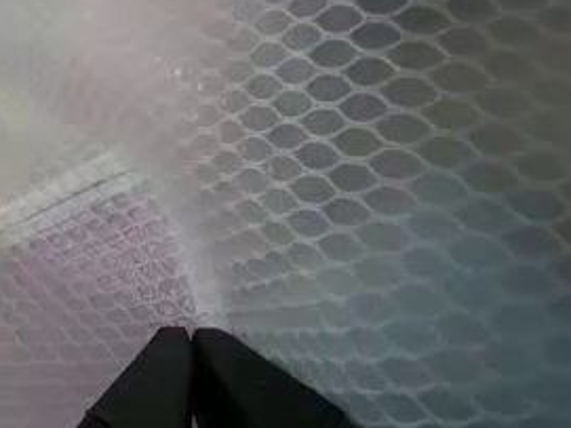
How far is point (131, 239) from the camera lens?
4.43 inches

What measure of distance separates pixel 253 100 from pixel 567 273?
1.83 inches

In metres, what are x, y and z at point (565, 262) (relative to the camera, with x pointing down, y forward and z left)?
(0.006, 0.088, -0.032)

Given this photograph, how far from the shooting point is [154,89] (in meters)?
0.111

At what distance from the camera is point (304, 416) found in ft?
0.246

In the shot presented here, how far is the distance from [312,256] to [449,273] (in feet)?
0.059

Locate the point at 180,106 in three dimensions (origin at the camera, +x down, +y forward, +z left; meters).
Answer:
(-0.017, 0.109, 0.017)

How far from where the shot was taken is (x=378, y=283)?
3.74 inches

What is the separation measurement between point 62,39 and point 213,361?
67mm

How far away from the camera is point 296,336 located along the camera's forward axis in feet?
0.328

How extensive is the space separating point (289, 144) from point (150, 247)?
29 mm

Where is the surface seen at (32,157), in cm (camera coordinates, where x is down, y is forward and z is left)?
(-1.1, 12.1, 4.7)

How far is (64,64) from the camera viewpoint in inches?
4.72

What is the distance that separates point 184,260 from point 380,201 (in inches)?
1.29

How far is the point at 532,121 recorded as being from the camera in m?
0.089

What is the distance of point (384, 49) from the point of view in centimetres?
9.5

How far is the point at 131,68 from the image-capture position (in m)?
0.114
